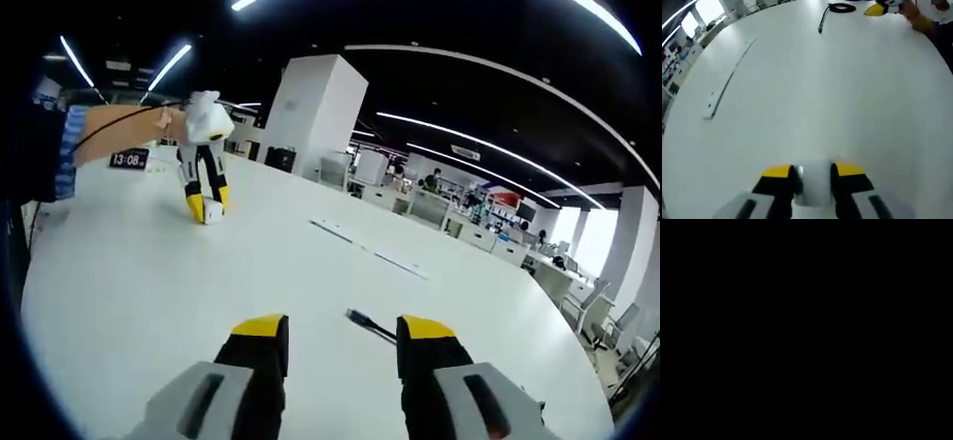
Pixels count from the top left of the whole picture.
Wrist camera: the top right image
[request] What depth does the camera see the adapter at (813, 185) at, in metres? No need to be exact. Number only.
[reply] 0.09
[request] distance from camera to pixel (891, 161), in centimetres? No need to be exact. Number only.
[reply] 11
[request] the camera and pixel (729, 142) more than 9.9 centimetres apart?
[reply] yep
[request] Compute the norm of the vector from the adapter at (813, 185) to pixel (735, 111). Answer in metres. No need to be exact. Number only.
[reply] 0.19
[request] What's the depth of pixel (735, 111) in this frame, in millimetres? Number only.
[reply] 199
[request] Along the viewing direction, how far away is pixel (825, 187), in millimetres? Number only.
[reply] 84
